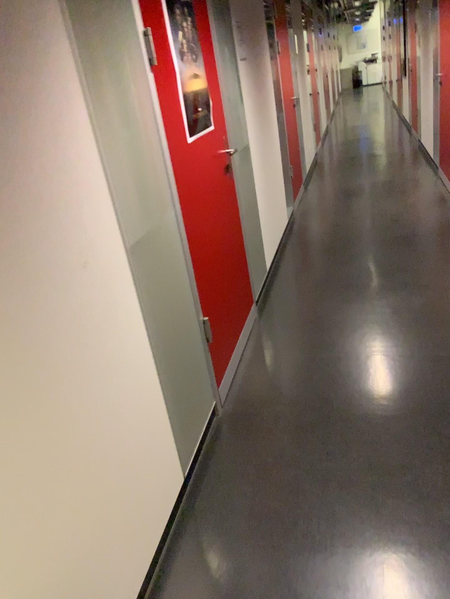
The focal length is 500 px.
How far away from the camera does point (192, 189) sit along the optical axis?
2.20 m

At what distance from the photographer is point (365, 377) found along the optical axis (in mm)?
2430

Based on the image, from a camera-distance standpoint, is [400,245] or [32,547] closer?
[32,547]

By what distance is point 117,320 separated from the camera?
1.46m

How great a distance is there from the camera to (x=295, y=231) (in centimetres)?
480

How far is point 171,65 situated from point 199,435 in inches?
59.9

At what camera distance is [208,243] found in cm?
241

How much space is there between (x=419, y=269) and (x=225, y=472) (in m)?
2.19

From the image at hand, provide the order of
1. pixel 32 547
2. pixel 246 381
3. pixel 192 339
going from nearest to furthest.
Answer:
pixel 32 547 < pixel 192 339 < pixel 246 381

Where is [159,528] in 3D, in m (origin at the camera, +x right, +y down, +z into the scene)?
(-0.22, 0.79, 1.67)

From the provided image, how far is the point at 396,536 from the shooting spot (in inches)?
63.4

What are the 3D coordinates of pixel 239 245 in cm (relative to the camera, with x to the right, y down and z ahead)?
(9, -28, 293)

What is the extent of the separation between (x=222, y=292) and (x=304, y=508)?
1.15 meters

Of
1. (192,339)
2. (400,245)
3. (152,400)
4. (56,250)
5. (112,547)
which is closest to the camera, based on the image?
(56,250)

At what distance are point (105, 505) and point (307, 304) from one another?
217 centimetres

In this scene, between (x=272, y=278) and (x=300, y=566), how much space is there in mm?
2396

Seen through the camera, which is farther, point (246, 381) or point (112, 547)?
point (246, 381)

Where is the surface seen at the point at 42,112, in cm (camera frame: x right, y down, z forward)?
(-42, -42, 115)

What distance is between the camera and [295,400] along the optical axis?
2.35m

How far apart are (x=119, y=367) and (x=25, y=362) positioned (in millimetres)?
421

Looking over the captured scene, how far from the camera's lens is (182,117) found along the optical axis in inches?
82.9

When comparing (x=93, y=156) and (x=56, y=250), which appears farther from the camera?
(x=93, y=156)

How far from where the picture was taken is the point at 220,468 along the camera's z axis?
6.62 feet
